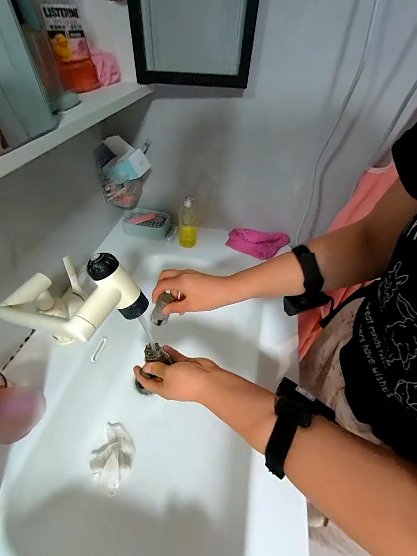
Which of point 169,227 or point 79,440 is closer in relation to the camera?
point 79,440

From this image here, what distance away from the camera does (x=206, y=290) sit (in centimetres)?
35.4

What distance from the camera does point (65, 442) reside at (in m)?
0.417

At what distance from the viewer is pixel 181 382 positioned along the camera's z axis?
32.6cm

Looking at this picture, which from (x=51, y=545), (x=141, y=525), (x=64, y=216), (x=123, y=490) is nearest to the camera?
(x=51, y=545)

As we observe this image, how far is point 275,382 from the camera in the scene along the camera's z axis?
0.432 m

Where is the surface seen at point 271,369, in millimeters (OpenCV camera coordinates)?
(113, 165, 448)

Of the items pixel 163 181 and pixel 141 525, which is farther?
pixel 163 181

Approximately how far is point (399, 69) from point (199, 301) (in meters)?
0.491

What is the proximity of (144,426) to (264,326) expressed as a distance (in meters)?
0.313

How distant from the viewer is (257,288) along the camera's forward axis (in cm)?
36.6

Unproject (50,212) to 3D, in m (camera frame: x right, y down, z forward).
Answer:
(-0.388, -0.163, 0.573)

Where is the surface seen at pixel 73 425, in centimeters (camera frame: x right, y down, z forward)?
(-24.7, 26.8, 43.5)

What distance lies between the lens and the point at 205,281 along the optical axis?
0.358 meters

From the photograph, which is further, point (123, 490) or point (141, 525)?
point (123, 490)

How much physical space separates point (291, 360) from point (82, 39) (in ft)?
2.024

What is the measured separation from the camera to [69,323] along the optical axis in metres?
0.228

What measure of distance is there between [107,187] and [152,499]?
24.64 inches

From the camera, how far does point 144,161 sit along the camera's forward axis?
0.549 metres

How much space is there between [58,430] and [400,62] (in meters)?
0.833

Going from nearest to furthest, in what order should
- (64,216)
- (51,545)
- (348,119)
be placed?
(51,545) → (348,119) → (64,216)

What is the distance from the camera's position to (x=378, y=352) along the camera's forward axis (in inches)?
10.64

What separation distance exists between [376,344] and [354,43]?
428 millimetres
